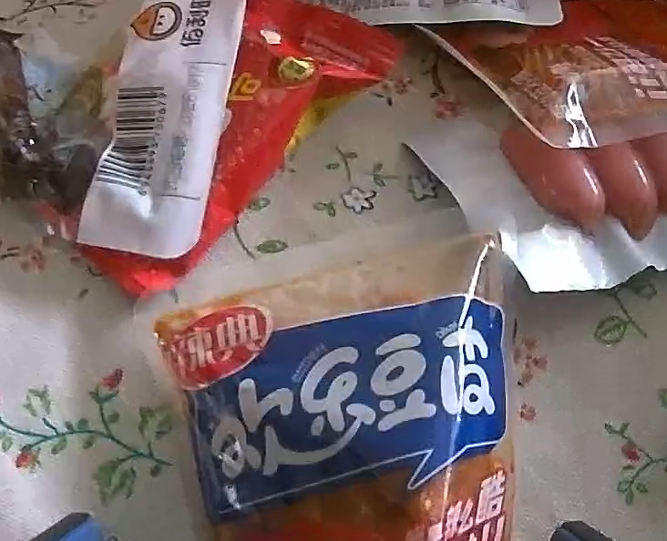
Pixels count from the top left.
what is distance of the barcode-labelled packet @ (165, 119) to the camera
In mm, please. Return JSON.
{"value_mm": 174}

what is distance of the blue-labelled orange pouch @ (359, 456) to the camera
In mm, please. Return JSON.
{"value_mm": 126}

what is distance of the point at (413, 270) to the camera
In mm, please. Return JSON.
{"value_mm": 143}

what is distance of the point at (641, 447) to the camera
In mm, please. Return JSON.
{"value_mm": 154}

